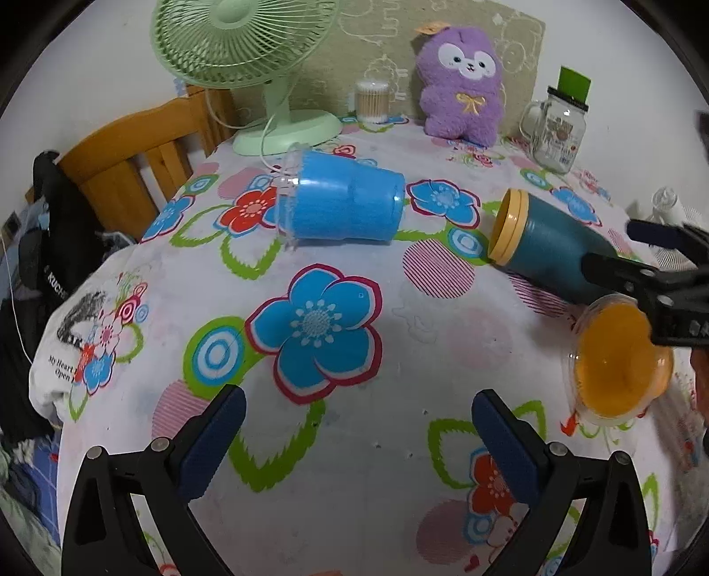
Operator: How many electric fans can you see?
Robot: There is one fan.
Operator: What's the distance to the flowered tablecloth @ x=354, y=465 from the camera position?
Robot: 12.0 centimetres.
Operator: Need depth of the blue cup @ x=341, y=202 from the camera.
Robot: 16.2 centimetres.
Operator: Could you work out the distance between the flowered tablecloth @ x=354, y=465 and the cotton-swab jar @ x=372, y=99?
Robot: 47.4 centimetres.
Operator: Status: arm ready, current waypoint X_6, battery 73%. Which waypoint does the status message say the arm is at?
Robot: The arm is at waypoint X_6.
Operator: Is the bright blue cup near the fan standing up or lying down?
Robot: Lying on its side
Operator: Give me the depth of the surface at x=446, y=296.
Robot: 17.7 centimetres.
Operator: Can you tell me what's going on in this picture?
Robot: Black gripper parts reach over a table with a floral cloth, where cups lie on their sides in front of a green fan, a purple plush toy and a couple of small containers.
